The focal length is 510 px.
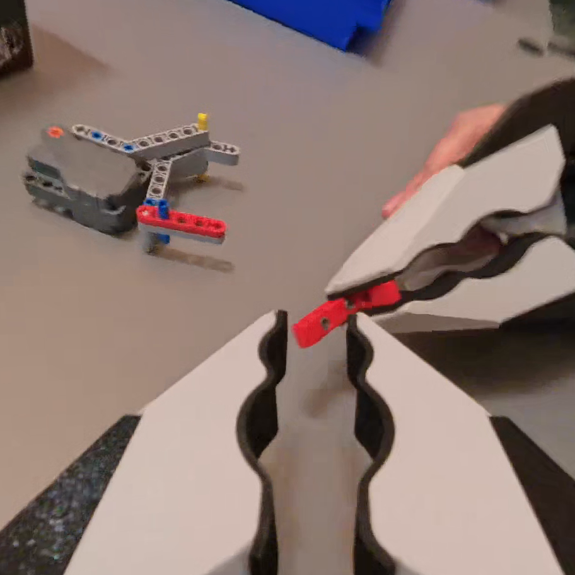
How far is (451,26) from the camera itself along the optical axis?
59.4 centimetres

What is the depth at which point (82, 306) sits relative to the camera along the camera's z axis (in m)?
0.23

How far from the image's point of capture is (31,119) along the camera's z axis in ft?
1.00

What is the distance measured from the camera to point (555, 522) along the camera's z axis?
2.68 inches

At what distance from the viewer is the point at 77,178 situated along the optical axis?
0.813 feet

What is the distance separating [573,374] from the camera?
273mm

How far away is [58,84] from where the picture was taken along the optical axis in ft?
1.09
